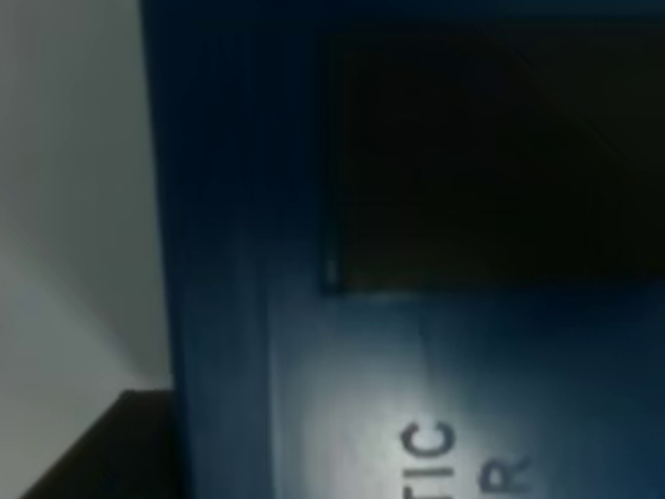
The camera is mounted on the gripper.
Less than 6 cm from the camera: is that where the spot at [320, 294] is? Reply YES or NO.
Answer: NO
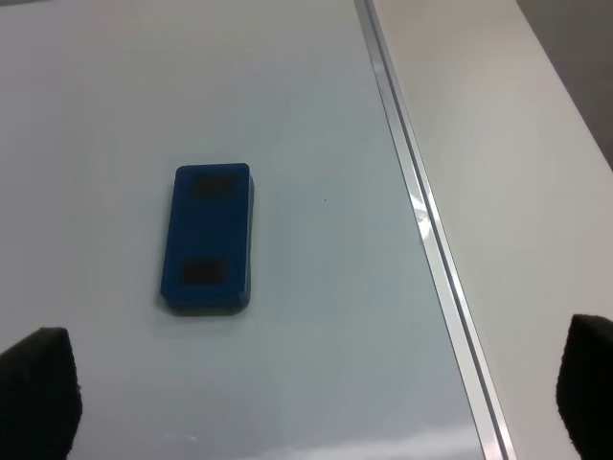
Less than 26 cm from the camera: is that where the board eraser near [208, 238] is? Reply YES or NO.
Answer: NO
